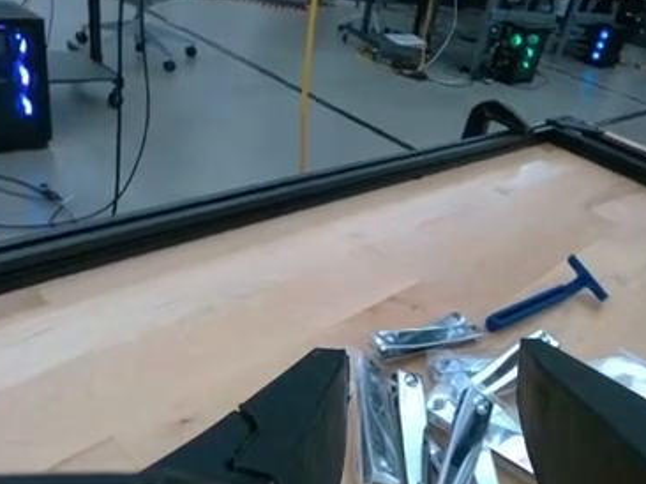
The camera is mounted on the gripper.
- the dark blue thin-handled stick lateral displacement: 10.9 cm to the right
- fingertips to the dark blue thin-handled stick along approach axis: 26.5 cm
